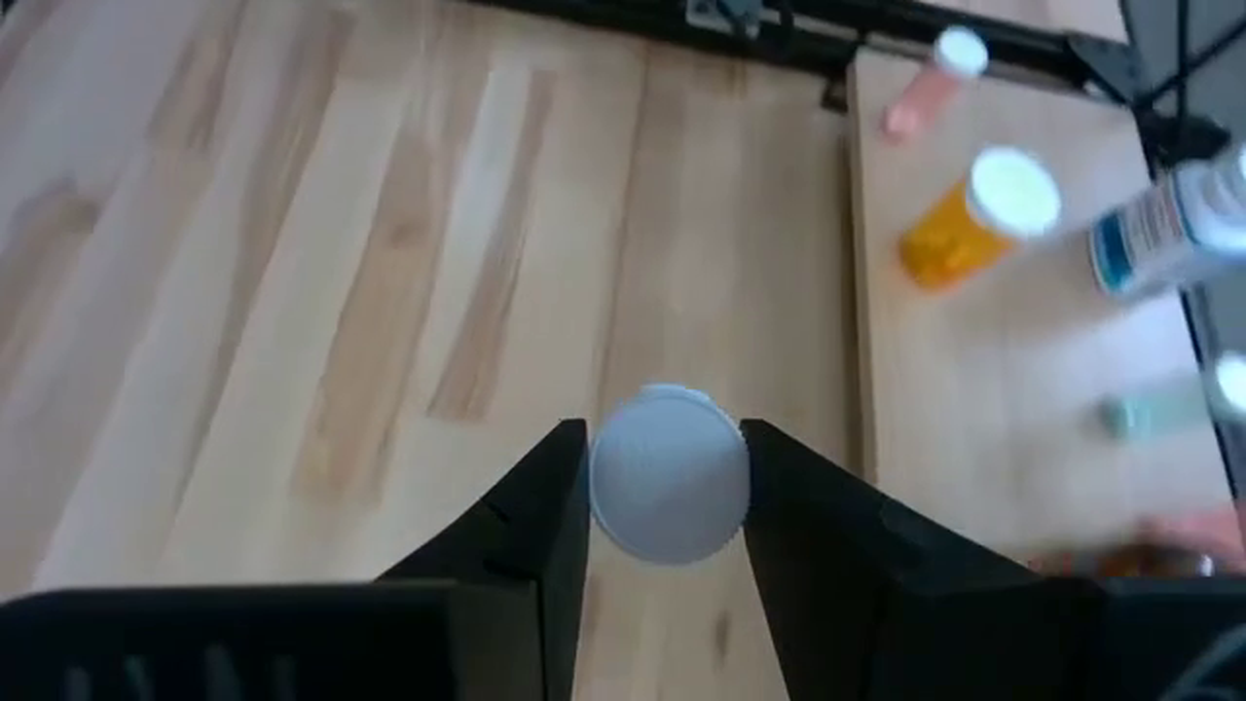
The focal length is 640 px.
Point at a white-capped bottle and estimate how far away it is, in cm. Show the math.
Position in the image: (1171, 240)
Opposite edges: (1159, 179), (1195, 280)
Size in the image = sqrt((1195 - 1159)^2 + (280 - 179)^2) = 107 px
Real size ≈ 5.5 cm
Distance from the camera = focal length * real size / size in the image = 640 * 5.5 / 107 = 32.9 cm
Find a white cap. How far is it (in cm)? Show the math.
Position in the image: (668, 458)
Opposite edges: (669, 386), (669, 563)
Size in the image = 563 - 386 = 177 px
Real size ≈ 2.7 cm
Distance from the camera = focal length * real size / size in the image = 640 * 2.7 / 177 = 9.8 cm
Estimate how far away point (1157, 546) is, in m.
0.306
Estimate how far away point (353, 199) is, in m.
0.356
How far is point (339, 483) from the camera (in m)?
0.302
